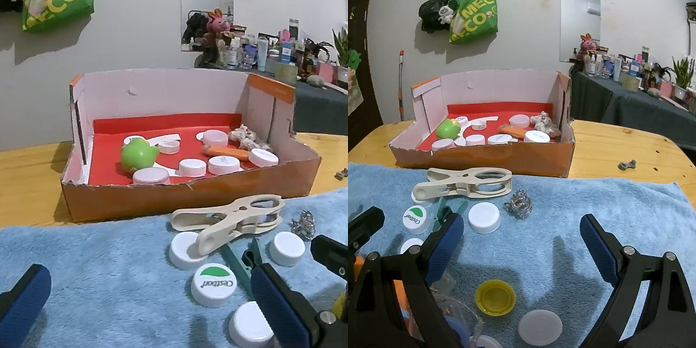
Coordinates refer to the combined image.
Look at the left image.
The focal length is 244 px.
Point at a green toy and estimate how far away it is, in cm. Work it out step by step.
Position in the image: (137, 155)
Edges: (120, 160), (157, 146)
Size in the image = sqrt((157 - 120)**2 + (160 - 146)**2) = 40 px
True size ~ 4.5 cm
Distance = focal length * true size / size in the image = 244 * 4.5 / 40 = 27.4 cm
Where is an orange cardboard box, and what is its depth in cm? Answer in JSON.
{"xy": [189, 194], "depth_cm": 20.6}
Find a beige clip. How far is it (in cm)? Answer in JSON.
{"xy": [229, 218], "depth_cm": 18.9}
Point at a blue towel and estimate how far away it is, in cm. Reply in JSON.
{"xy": [90, 278], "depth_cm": 17.3}
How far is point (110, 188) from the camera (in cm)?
19.6
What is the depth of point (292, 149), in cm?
27.9
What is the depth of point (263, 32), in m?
1.023
